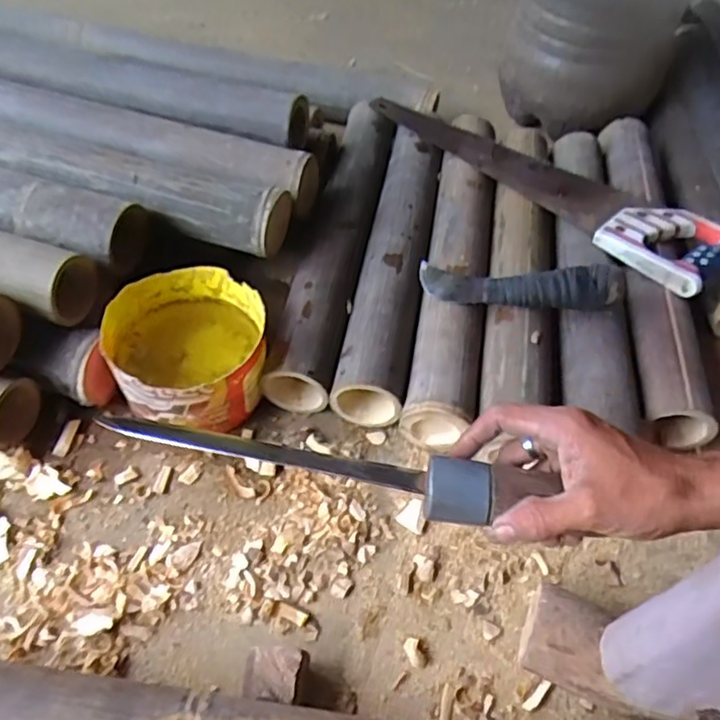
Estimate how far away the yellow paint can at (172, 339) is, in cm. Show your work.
Edge pixels: (99, 349), (267, 349)
Real span ≈ 17.1 cm
Span in pixels = 267 - 99 = 168 px
Focal length ≈ 620 px
Depth = focal length * real span / span in pixels = 620 * 17.1 / 168 = 63.1 cm
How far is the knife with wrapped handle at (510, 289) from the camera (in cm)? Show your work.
Edge pixels: (421, 284), (625, 288)
Real span ≈ 21.5 cm
Span in pixels = sqrt((625 - 421)^2 + (288 - 284)^2) = 204 px
Depth = focal length * real span / span in pixels = 620 * 21.5 / 204 = 65.3 cm
